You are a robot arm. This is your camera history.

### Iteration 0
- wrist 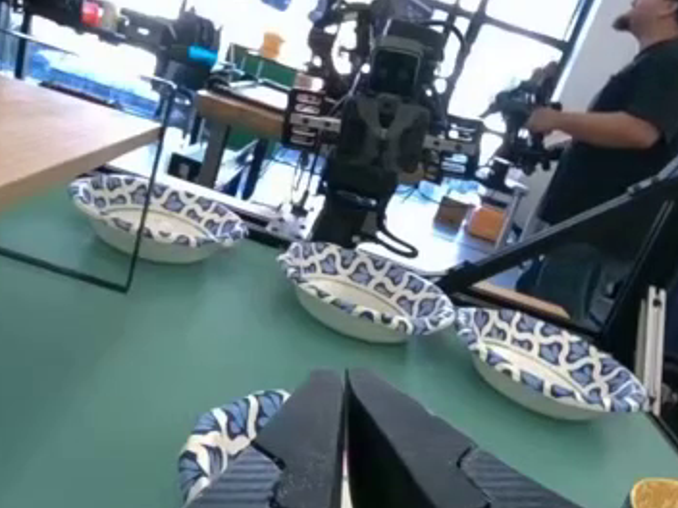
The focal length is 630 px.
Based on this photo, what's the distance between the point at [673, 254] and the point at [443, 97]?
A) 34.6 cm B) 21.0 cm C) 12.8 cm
A

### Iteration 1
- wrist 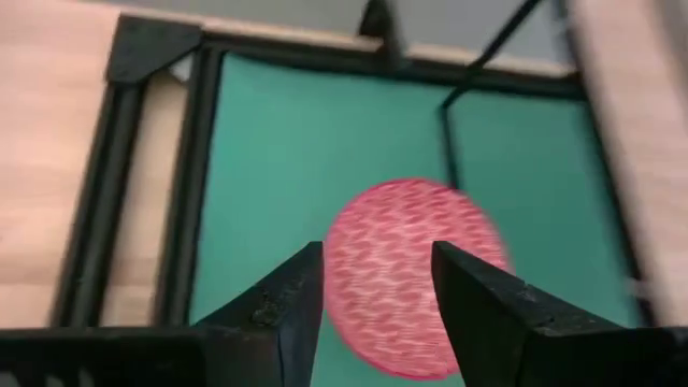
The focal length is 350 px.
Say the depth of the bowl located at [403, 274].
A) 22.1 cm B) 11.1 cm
A

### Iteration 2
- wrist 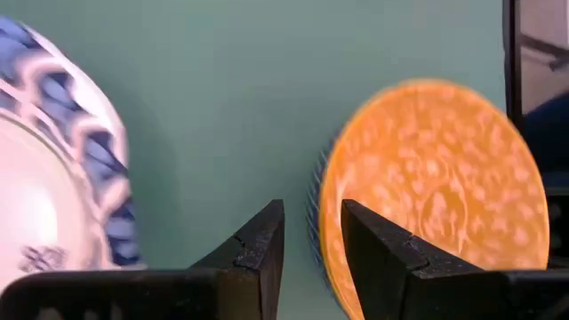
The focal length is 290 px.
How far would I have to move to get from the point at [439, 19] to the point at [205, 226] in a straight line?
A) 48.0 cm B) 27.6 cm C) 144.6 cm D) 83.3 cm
B
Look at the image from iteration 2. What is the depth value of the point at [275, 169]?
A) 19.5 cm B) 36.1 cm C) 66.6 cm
A
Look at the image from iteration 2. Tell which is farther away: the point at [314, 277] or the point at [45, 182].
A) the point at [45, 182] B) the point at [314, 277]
B

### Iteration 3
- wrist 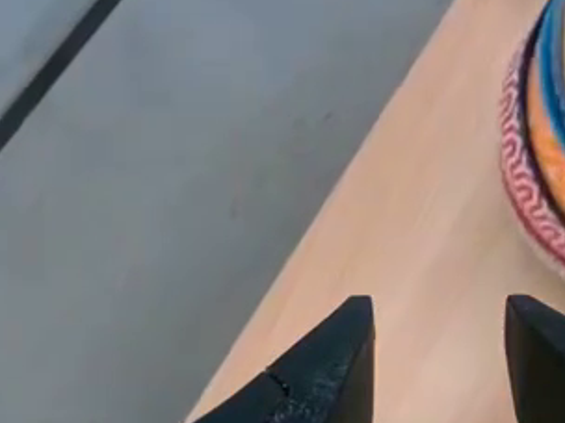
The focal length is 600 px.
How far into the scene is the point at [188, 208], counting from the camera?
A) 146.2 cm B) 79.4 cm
A
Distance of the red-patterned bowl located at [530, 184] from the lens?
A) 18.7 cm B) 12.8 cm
A
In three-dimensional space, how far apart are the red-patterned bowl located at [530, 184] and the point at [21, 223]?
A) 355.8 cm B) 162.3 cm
B
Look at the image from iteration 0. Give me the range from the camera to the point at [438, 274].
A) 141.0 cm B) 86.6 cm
B
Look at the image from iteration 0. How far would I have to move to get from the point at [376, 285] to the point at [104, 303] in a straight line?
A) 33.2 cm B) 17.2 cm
A
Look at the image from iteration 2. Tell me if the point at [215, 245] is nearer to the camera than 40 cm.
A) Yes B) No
A
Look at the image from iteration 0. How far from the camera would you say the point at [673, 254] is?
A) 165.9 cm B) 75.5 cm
B
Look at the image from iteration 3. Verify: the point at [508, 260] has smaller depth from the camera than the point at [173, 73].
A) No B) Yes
B
